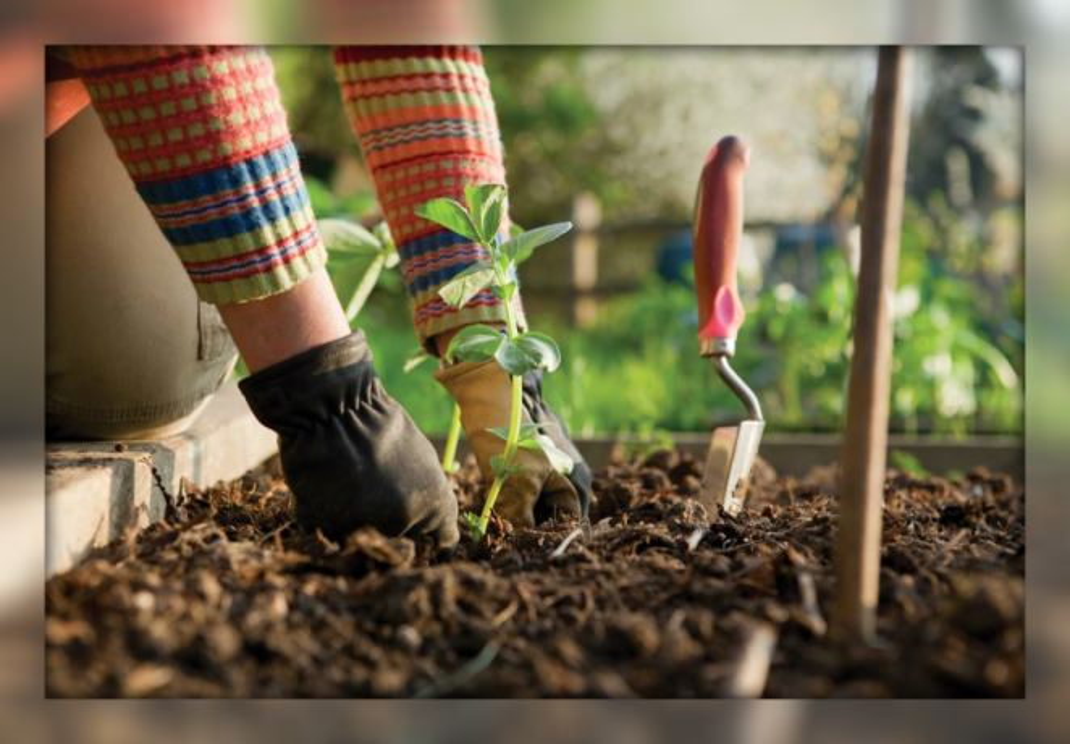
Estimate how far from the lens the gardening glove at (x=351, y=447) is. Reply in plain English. The camera is 0.929m from the gardening glove at (x=351, y=447).
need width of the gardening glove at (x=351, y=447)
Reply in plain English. Around 0.091m, I'd say.
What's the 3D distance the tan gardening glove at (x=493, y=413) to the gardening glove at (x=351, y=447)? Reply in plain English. Close to 0.179m.
